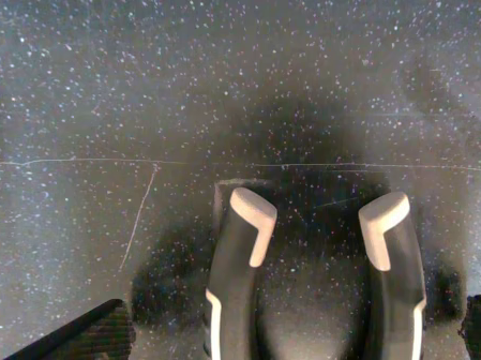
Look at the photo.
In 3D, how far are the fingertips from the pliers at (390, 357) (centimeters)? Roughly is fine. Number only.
3
